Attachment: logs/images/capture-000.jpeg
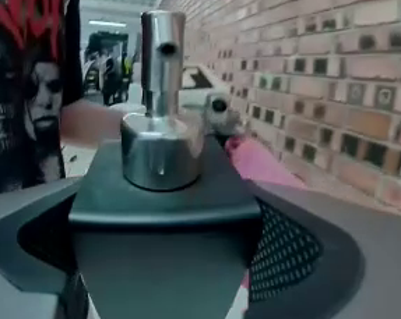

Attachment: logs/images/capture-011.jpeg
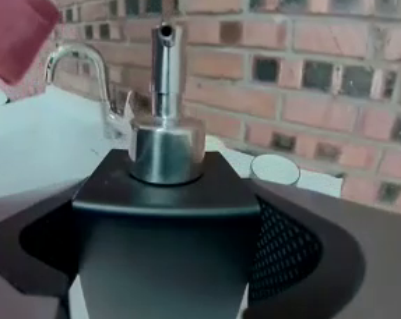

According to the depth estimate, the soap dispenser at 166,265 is 3.0 inches from the camera.
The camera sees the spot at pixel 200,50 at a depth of 14.3 inches.
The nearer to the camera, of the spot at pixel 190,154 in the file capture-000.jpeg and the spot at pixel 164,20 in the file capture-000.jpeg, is the spot at pixel 164,20 in the file capture-000.jpeg.
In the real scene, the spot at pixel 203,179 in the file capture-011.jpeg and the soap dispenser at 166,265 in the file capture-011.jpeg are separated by 1.3 inches, point to point.
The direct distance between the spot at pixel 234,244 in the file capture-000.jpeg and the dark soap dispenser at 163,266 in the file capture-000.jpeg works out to 1.0 inches.
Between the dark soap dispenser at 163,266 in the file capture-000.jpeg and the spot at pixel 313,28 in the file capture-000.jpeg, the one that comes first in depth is the dark soap dispenser at 163,266 in the file capture-000.jpeg.
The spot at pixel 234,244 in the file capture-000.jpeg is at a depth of 3.1 inches.
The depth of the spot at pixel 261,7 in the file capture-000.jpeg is 26.8 inches.
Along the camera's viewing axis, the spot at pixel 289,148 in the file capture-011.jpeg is 15.2 inches out.
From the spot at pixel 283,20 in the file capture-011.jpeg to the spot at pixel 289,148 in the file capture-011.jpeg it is 8.8 inches.
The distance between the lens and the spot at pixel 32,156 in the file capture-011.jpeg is 18.3 inches.
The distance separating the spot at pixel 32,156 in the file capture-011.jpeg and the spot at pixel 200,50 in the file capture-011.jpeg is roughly 19.6 inches.
